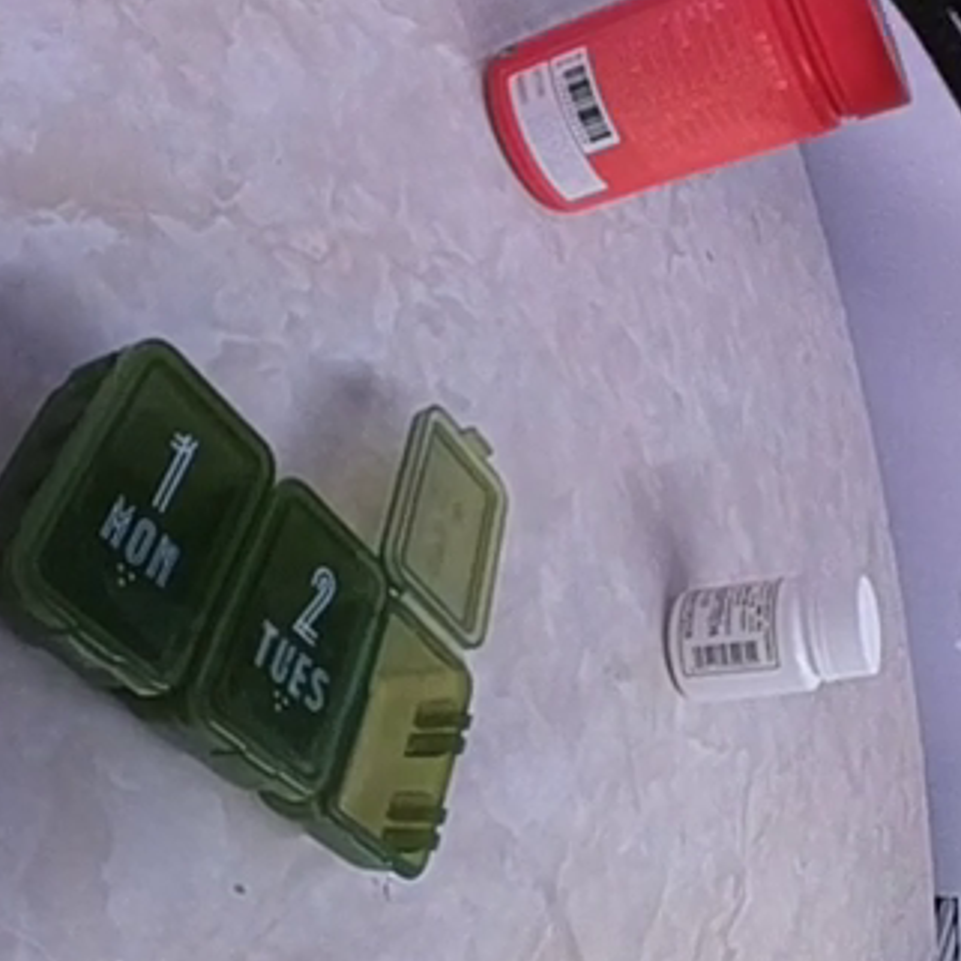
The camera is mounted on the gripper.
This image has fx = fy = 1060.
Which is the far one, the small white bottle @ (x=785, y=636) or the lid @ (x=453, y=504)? The small white bottle
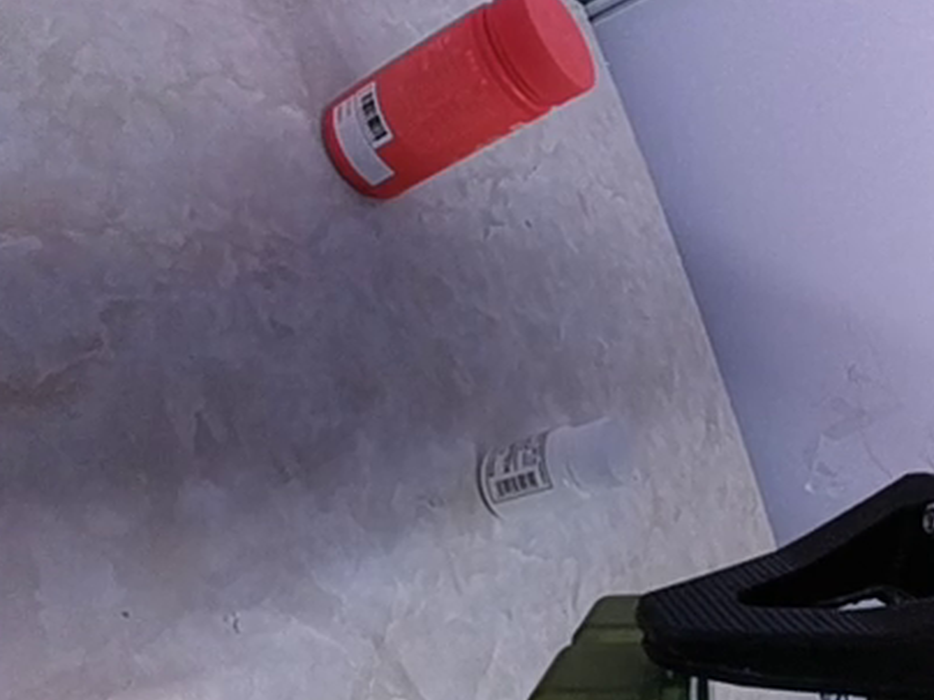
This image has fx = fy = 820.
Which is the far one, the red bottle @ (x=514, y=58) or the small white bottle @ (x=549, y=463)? The small white bottle
